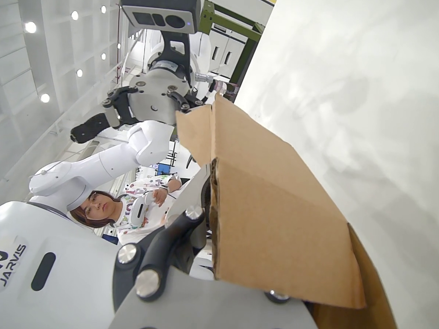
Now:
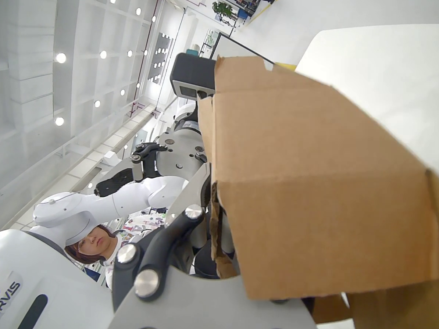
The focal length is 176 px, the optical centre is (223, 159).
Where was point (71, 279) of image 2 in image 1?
[75, 237]
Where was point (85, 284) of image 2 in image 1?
[90, 240]
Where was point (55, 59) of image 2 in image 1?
[25, 30]
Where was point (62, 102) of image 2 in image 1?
[43, 76]
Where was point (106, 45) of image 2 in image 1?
[76, 3]
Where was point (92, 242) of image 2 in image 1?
[98, 208]
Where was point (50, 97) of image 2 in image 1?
[29, 73]
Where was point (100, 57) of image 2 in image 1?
[72, 19]
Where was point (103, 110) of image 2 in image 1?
[88, 79]
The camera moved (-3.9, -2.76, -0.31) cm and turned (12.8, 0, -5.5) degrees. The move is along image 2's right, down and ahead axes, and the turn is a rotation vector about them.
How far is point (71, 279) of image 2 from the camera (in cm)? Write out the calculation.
Same point in image 1: (75, 237)
Lens distortion: too large to triangulate
Depth ≈ 33.2 cm
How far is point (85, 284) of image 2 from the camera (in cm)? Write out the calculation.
Same point in image 1: (90, 240)
Lens distortion: too large to triangulate
Depth ≈ 35.3 cm
